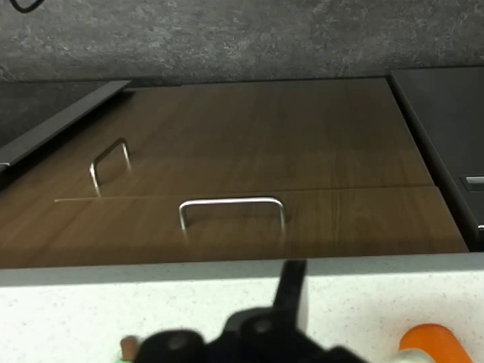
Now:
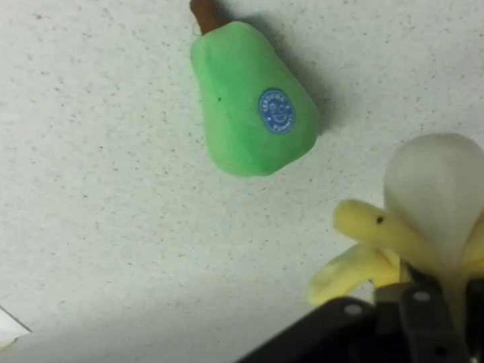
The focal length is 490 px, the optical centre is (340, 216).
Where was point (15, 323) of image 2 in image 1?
out of view
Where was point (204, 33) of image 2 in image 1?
[123, 358]
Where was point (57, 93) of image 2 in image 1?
[17, 360]
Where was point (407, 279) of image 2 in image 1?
on the gripper
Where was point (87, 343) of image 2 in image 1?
out of view
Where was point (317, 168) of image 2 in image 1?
out of view
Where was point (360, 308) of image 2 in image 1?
on the gripper
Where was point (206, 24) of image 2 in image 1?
[126, 355]
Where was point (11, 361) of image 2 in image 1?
out of view
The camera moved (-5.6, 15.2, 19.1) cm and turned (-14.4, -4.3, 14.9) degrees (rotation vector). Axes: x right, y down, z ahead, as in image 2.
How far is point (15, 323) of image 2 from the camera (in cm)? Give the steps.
In image 1: out of view, so can't triangulate
Depth by eye ≈ 42.1 cm
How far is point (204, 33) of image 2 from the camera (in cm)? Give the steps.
In image 1: (123, 358)
Lens distortion: small
Without the rotation = (123, 358) rotated by (14.4, 4.3, -14.9) degrees = (200, 272)
Shift in y = 272 - 33 = 239 px
Pixels from centre = 272 - 216 = 56 px
Depth = (focal length * move down - pixels from centre * move ahead) / shift = (490 * 15.2 - 56 * 19.1) / 239 = (7448 - 1069.6) / 239 = 6378.4 / 239 = 26.7 cm
